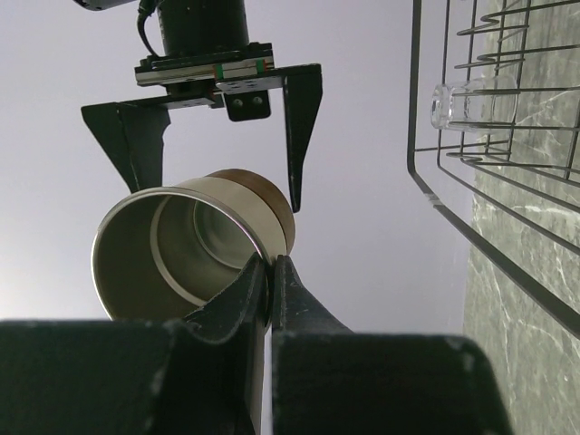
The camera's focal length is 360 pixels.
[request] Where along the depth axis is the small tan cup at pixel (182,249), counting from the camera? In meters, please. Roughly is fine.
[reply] Somewhere near 0.18 m.
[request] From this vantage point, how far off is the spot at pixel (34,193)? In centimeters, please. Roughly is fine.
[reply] Its depth is about 62 cm.
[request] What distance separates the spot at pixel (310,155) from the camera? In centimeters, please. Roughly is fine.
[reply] About 60 cm from the camera.
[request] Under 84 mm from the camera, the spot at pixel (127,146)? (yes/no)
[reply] no
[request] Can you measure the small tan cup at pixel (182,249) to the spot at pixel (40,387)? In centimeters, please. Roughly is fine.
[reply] About 16 cm, straight-line.
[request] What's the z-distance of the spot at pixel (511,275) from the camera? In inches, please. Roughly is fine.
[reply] 7 in.
